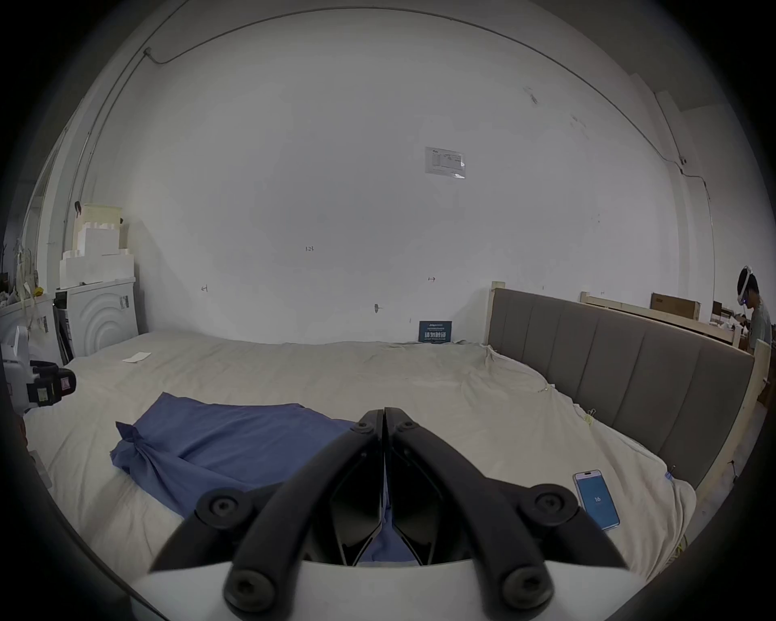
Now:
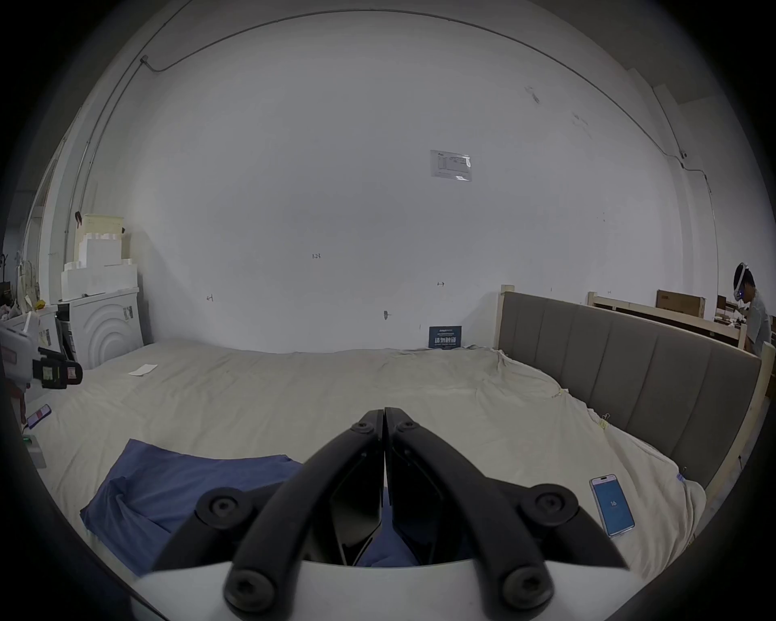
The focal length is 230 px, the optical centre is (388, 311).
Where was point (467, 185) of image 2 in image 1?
[461, 183]
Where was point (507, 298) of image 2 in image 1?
[497, 294]
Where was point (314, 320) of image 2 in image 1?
[306, 312]
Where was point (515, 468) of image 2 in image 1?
[496, 460]
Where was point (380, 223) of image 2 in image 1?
[373, 218]
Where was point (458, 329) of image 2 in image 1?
[449, 324]
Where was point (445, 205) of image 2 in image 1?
[438, 201]
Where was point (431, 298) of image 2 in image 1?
[422, 293]
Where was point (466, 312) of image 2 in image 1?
[456, 307]
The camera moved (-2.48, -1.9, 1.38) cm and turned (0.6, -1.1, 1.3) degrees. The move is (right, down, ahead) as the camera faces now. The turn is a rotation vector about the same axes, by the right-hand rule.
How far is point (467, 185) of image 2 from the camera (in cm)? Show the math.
Match in image 1: (461, 183)
Lens distortion: too large to triangulate
Estimated depth ~ 103.5 cm
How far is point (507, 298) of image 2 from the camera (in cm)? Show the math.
Match in image 1: (497, 294)
Lens distortion: too large to triangulate
Estimated depth ~ 101.0 cm
